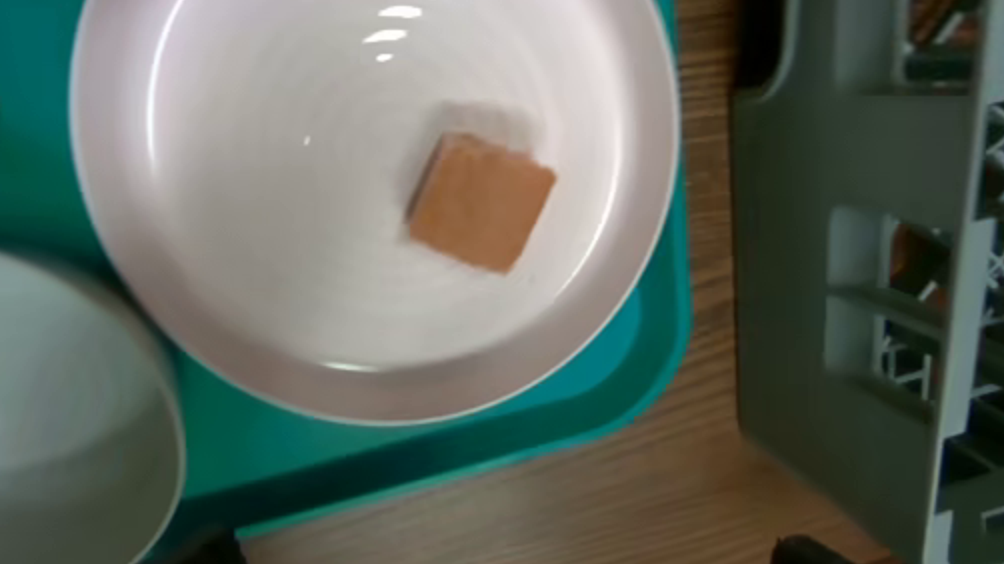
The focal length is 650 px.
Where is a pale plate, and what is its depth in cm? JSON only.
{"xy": [277, 81], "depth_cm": 20.3}
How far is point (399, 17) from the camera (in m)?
0.20
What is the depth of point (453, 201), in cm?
20.8
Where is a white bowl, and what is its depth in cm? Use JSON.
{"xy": [29, 455], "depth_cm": 22.7}
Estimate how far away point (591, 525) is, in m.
0.30
